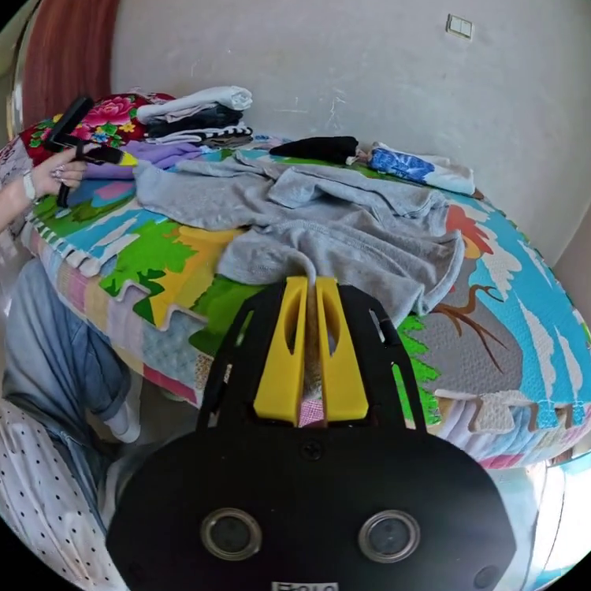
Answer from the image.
Question: Estimate the real-world distance between the point at (433, 109) and the point at (478, 381). (Unit: mm) Number only.
Answer: 1057

Question: What is the distance between the camera and the point at (458, 167), in mm? Number only.
Answer: 620

Question: Estimate depth: the point at (258, 113). (Unit: mm) Number only.
Answer: 856

Question: Say the depth of the point at (478, 381). (Unit: mm) Number only.
Answer: 145

Question: Depth order question: does the point at (433, 109) come after the point at (503, 369) going away from the camera?
Answer: yes

Question: At what distance from the camera does the point at (339, 367) appear, in mm? Number only.
Answer: 72

